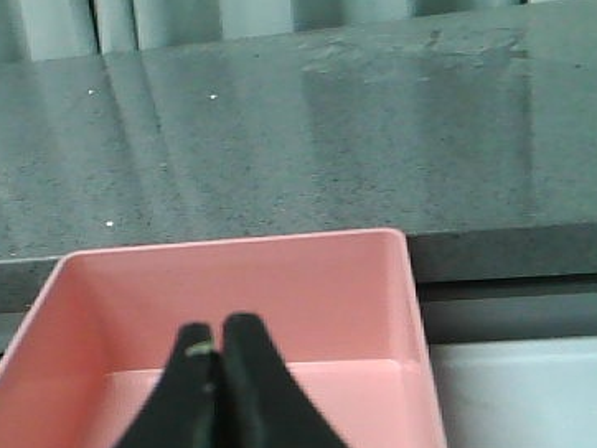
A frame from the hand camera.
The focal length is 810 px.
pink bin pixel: (x=89, y=326)
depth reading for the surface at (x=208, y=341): 10.6 cm.
